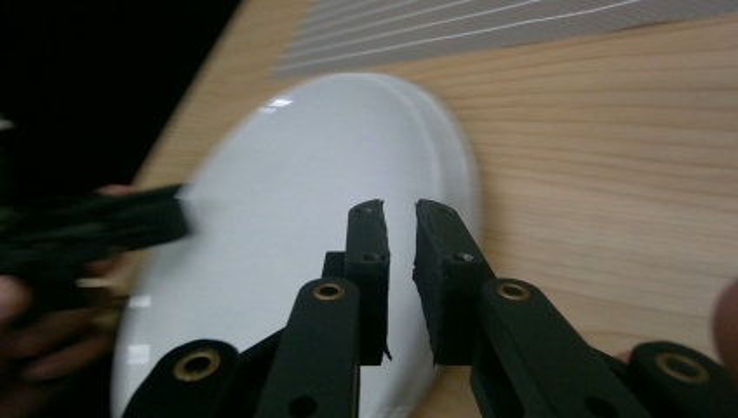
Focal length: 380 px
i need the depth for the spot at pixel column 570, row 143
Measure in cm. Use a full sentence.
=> The camera is separated from the spot at pixel column 570, row 143 by 13.8cm.
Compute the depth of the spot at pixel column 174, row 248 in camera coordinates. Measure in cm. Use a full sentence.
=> The camera sees the spot at pixel column 174, row 248 at a depth of 26.4cm.
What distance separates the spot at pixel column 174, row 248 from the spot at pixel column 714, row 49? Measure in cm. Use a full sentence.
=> The estimated distance from the spot at pixel column 714, row 49 to the spot at pixel column 174, row 248 is 29.6cm.
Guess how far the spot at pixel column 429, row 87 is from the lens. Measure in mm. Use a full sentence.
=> Looking through the camera, the spot at pixel column 429, row 87 is about 199mm away.
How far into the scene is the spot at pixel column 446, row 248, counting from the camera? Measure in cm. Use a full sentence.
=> The depth of the spot at pixel column 446, row 248 is 7.9cm.
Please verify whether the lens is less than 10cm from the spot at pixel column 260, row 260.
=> no
